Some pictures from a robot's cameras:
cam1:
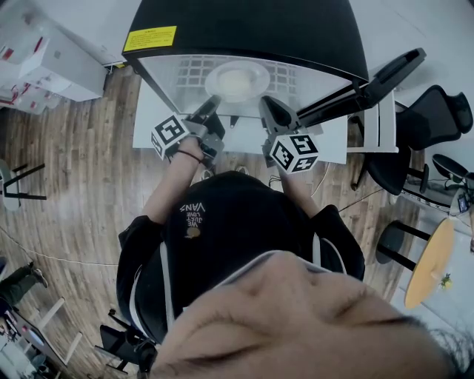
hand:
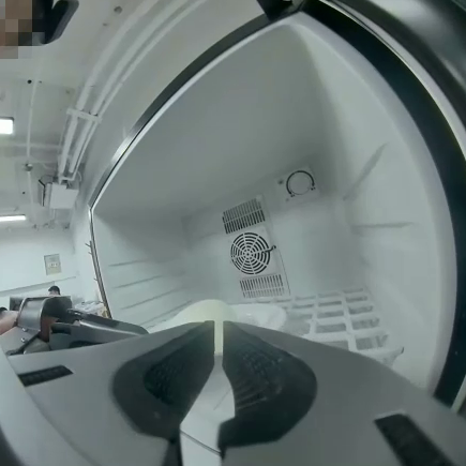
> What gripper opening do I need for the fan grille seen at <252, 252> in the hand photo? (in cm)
8.1
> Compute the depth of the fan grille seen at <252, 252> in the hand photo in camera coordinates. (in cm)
29.1
